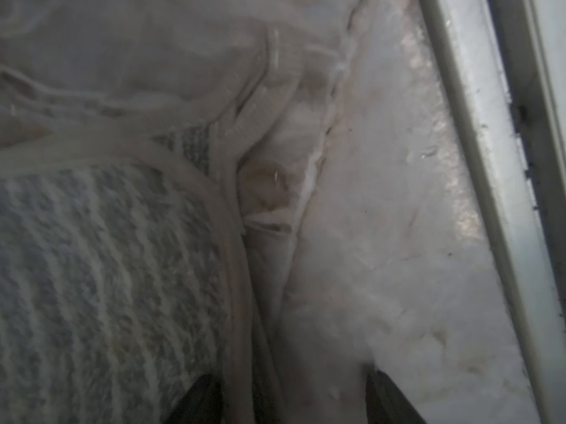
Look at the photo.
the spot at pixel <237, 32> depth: 7.6 cm.
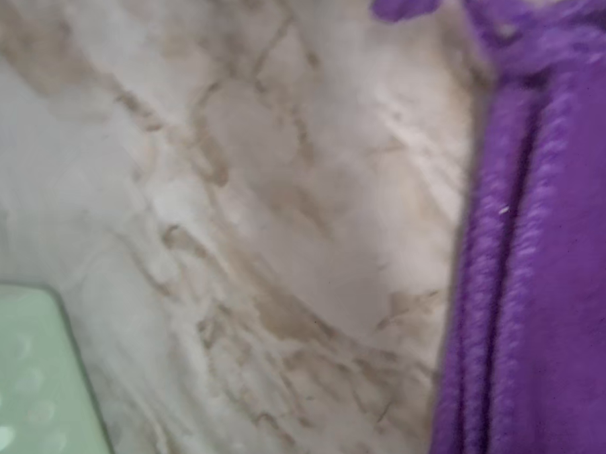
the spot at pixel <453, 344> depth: 11.5 cm.
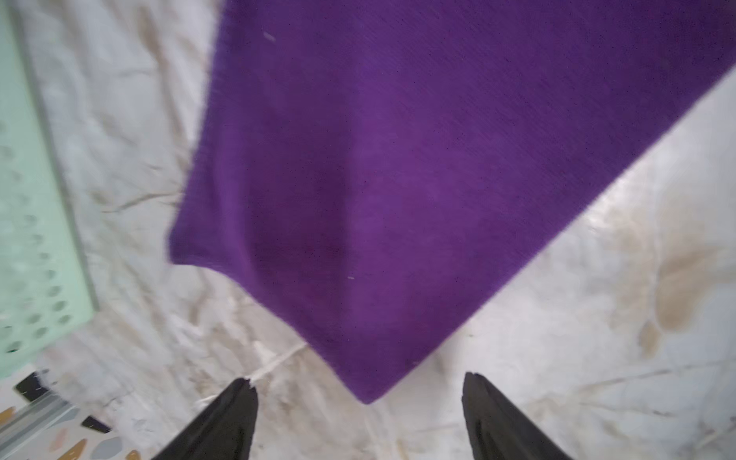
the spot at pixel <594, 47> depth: 8.1 cm.
